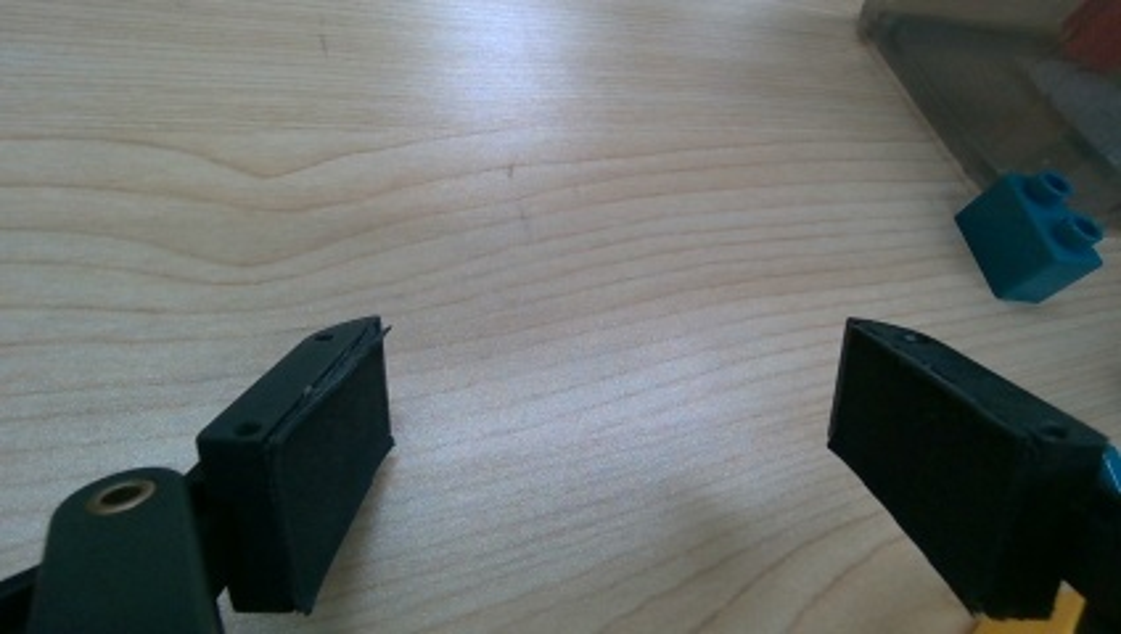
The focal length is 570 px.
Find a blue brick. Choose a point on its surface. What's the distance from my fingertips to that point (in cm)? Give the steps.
Where the fingertips would meet: at (612, 349), depth ~ 11.2 cm
Blue brick: at (1032, 239), depth ~ 15.4 cm
Ahead = object depth - fingertip depth = 15.4 - 11.2 = 4.2 cm
Right of the fingertips ~ 11.8 cm
Down from the fingertips ~ -2.7 cm
Straight-line distance = sqrt(ahead**2 + right**2 + down**2) = sqrt(4.2**2 + 11.8**2 + (-2.7)**2) = 12.8 cm
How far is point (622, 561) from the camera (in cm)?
10.2
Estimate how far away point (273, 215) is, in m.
0.124
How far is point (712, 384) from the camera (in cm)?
12.6
